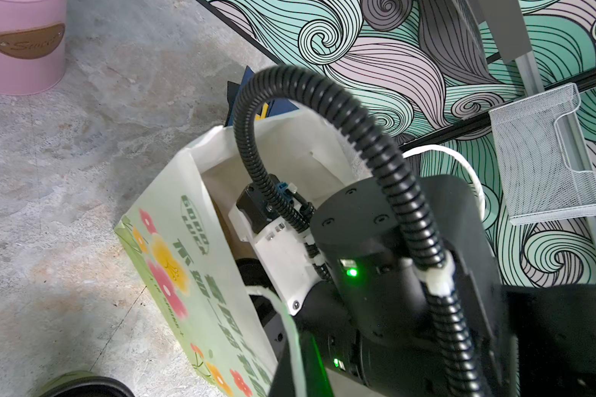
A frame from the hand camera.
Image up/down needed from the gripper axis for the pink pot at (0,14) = up
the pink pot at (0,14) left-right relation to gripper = left
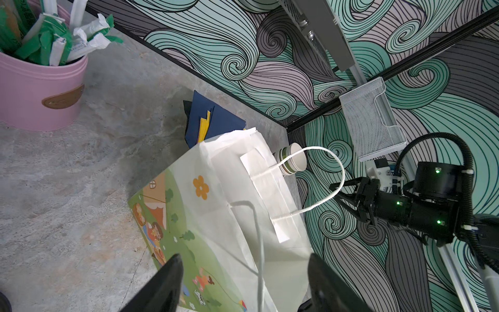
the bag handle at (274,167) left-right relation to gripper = right
